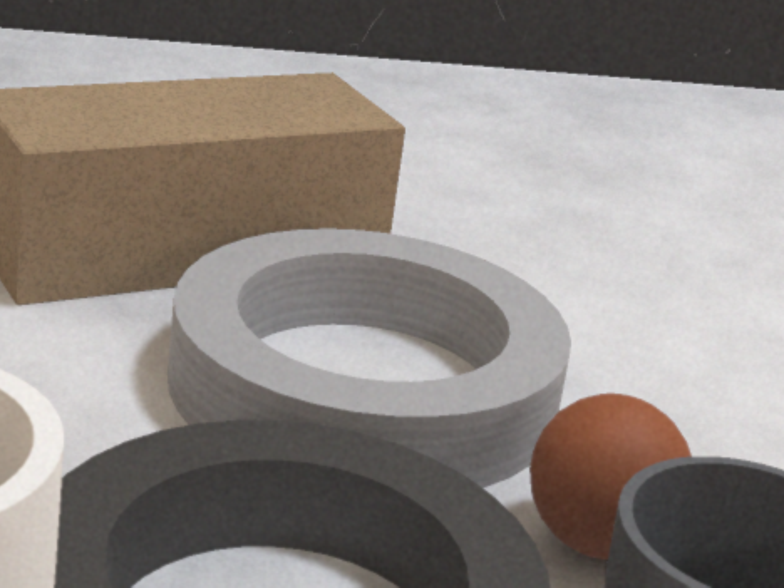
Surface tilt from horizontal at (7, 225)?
90°

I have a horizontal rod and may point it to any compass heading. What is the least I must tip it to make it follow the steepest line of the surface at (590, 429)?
35°

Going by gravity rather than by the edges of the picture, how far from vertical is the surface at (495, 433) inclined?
0°

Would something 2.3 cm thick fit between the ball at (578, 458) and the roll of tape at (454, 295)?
no

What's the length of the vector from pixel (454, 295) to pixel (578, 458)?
10.9 cm

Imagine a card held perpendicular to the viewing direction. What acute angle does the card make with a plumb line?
26°

